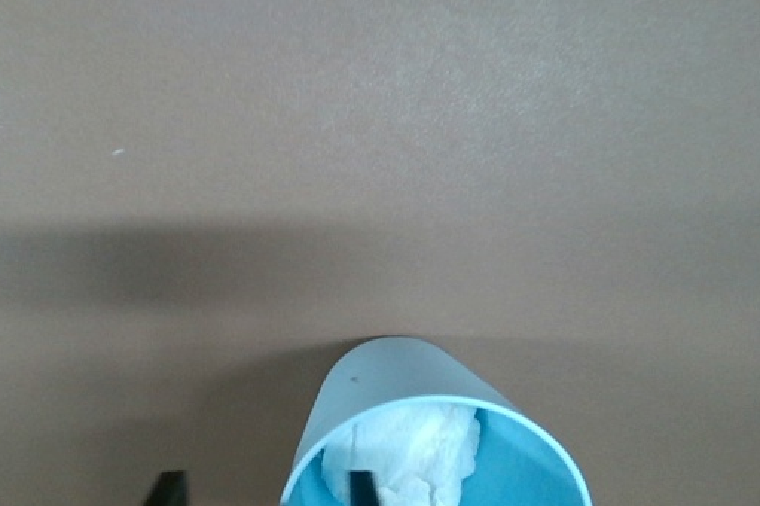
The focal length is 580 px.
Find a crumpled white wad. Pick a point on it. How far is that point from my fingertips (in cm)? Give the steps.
Where the fingertips would meet: pixel (267, 497), depth ≈ 16.4 cm
Crumpled white wad: pixel (421, 462), depth ≈ 18.3 cm
Ahead = object depth − fingertip depth = 18.3 − 16.4 = 1.9 cm
Right of the fingertips ≈ 4.8 cm
Down from the fingertips ≈ -0.4 cm
Distance = √(ahead² + right² + down²) = √(1.9² + 4.8² + (-0.4)²) = 5.2 cm
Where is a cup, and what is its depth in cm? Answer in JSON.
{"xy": [519, 502], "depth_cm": 16.2}
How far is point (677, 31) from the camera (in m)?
0.183
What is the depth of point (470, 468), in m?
0.184
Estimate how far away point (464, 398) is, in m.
0.141
